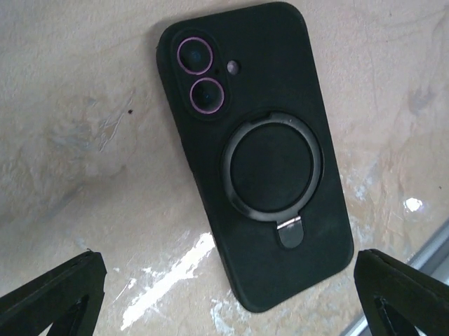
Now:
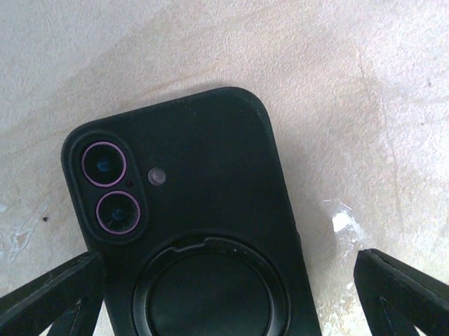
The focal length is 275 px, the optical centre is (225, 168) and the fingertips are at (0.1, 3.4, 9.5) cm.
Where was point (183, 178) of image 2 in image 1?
[253, 69]
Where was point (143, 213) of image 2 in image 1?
[227, 95]
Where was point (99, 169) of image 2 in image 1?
[191, 60]
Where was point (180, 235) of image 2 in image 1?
[253, 112]
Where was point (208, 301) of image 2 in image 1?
[272, 161]
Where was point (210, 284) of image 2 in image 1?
[273, 148]
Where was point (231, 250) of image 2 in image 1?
[287, 122]
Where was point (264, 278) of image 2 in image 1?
[308, 142]
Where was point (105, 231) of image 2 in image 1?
[197, 111]
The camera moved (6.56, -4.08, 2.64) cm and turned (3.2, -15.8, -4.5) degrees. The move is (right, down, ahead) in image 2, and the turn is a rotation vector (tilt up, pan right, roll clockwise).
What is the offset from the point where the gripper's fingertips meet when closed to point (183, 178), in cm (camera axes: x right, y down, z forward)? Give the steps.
Match in image 1: (253, 69)
Lens distortion: small
Without the rotation = (253, 69) rotated by (-3.2, 15.8, 4.5) degrees = (340, 85)
Disparity in x = 340 - 183 = 157 px
Pixels from centre = 340 - 225 = 115 px
Depth = (focal length * move right - pixels from centre * move ahead) / disparity = (275 * 6.56 - 115 * 2.64) / 157 = (1804 - 303.6) / 157 = 1500.4 / 157 = 9.6 cm
Right of the camera = (x - centre x) * depth / focal length = (183 - 225) * 9.6 / 275 = -1.5 cm
Down from the camera = (y - centre y) * depth / focal length = (178 - 168) * 9.6 / 275 = 0.3 cm
Offset = (right, down, depth) - fingertips = (-1.5, 0.3, 9.6) - (0.1, 3.4, 9.5) = (-1.6, -3.1, 0.1) cm
Between the fingers? no
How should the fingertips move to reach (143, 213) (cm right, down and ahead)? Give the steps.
Match in image 1: (227, 95)
Lens distortion: small
Without the rotation = (227, 95) rotated by (-3.2, 15.8, 4.5) degrees = (310, 112)
Disparity in x = 310 - 143 = 167 px
Pixels from centre = 310 - 225 = 85 px
Depth = (focal length * move right - pixels from centre * move ahead) / disparity = (275 * 6.56 - 85 * 2.64) / 167 = (1804 - 224.4) / 167 = 1579.6 / 167 = 9.5 cm
Right of the camera = (x - centre x) * depth / focal length = (143 - 225) * 9.5 / 275 = -2.8 cm
Down from the camera = (y - centre y) * depth / focal length = (213 - 168) * 9.5 / 275 = 1.6 cm
Offset = (right, down, depth) - fingertips = (-2.8, 1.6, 9.5) - (0.1, 3.4, 9.5) = (-2.9, -1.8, 0.0) cm
Between the fingers? maybe
